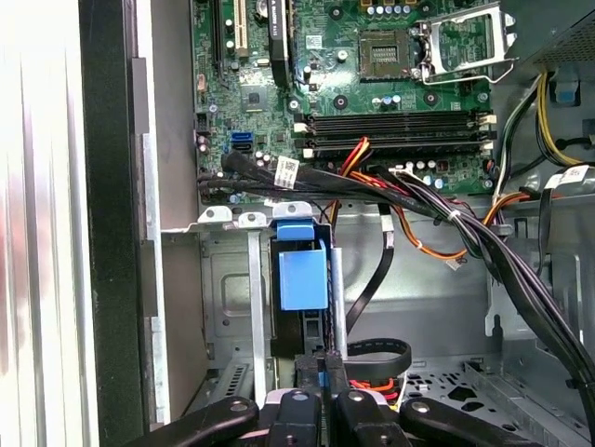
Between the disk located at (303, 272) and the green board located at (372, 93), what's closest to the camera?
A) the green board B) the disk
B

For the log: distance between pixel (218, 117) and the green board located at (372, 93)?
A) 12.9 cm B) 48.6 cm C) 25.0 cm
A

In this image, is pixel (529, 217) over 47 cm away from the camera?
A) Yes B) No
B

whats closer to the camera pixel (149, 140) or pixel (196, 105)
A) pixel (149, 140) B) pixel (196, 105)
A

